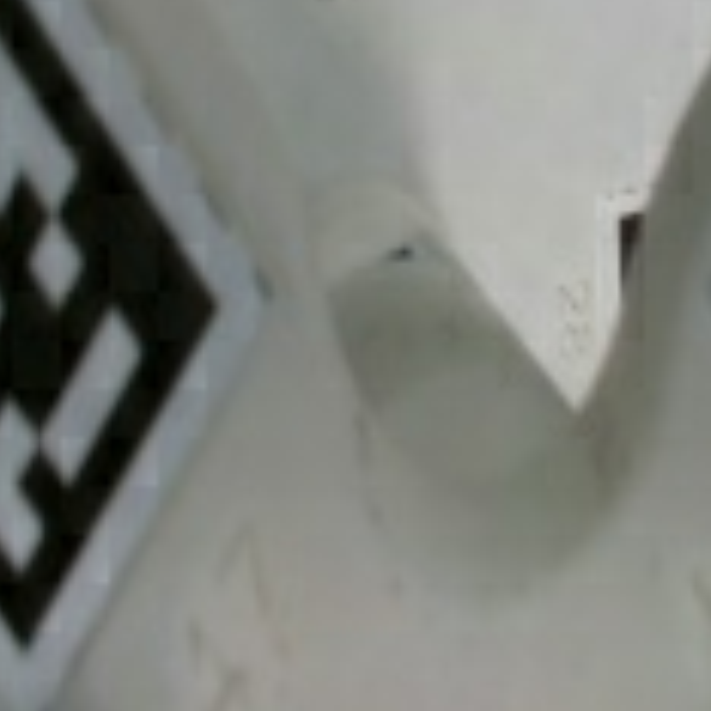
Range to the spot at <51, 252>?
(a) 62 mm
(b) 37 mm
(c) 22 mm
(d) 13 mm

a

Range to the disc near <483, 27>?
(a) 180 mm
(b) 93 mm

a

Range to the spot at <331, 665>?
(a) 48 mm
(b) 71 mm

b

